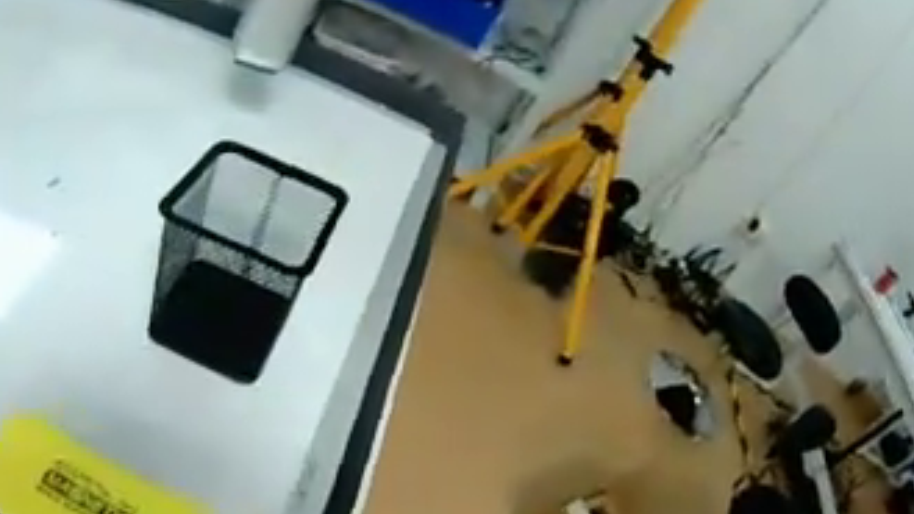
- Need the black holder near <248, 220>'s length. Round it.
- Based on the photo, the length of the black holder near <248, 220> is estimated at 12 cm.
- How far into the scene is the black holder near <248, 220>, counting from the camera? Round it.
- Measured from the camera, the black holder near <248, 220> is 32 cm away.
